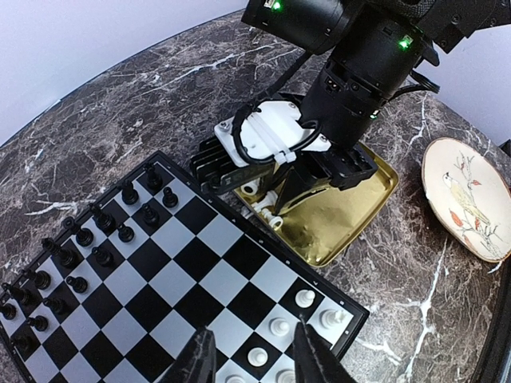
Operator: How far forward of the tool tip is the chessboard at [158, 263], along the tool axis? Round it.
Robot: Roughly 12 cm
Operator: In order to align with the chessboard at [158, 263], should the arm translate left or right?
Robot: Left
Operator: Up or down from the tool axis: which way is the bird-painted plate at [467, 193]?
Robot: Down
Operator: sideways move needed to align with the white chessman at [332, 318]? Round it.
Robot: 7 cm right
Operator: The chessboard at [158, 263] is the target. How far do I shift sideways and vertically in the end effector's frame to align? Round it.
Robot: 8 cm left and 7 cm down
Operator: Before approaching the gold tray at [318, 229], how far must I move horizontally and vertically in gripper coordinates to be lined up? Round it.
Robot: 7 cm right and 6 cm down
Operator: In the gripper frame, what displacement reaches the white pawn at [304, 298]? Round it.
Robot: 4 cm right, 9 cm down and 10 cm forward
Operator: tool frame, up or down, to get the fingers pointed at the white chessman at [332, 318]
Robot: Down
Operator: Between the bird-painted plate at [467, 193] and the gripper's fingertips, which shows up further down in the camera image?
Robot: The gripper's fingertips
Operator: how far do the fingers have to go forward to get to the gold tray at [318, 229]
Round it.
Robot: Roughly 18 cm
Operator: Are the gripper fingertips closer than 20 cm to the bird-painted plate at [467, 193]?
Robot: No
